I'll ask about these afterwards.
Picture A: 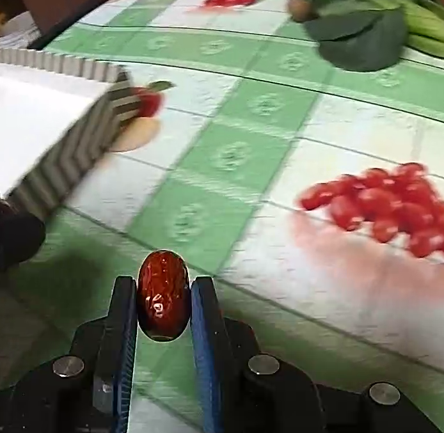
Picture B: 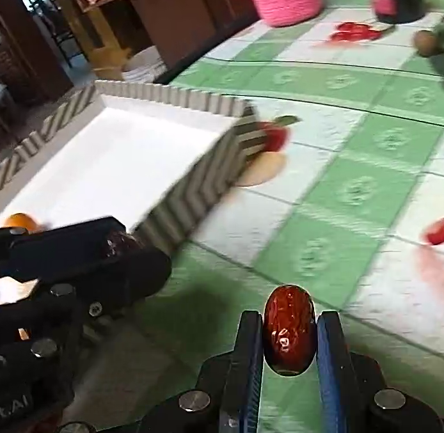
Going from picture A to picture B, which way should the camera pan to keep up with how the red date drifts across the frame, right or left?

right

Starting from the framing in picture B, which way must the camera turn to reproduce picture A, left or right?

right

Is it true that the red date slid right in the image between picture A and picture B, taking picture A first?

yes

